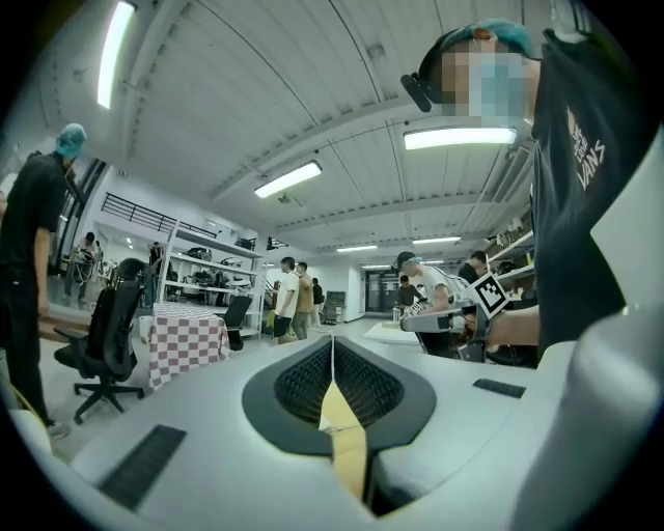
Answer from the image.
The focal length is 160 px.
1. Estimate the camera's range to the surface at (404,240).
4.74 m.
2. Camera distance of the surface at (422,163)?
1.90 m.
3. Can you tell if the surface at (302,128) is closer to the camera than the surface at (280,230)? Answer yes or no.
Yes.
